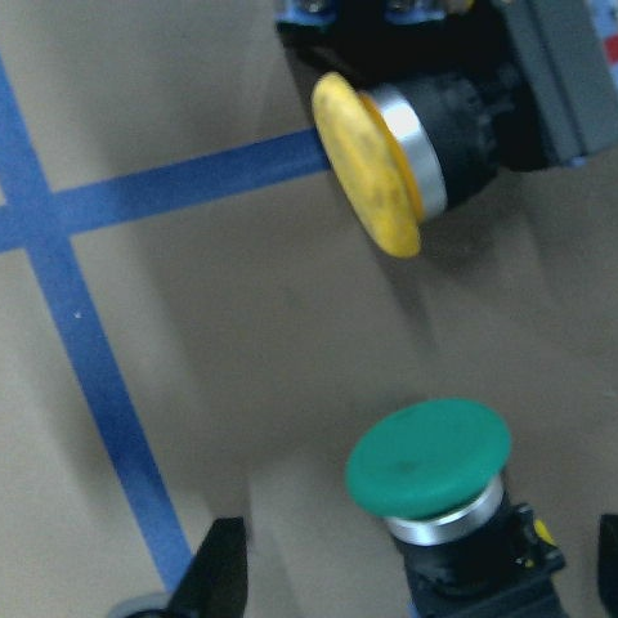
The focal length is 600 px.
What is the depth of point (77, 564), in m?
0.153
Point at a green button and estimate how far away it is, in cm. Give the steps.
Location: (434, 453)
Edge pixels: (352, 494), (504, 424)
Apparent span = √((504 − 352)² + (494 − 424)²) = 167 px
Actual span ≈ 3.7 cm
Depth = focal length × actual span ÷ apparent span = 600 × 3.7 ÷ 167 = 13.3 cm
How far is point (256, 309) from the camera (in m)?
0.144
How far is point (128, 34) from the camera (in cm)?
12.7
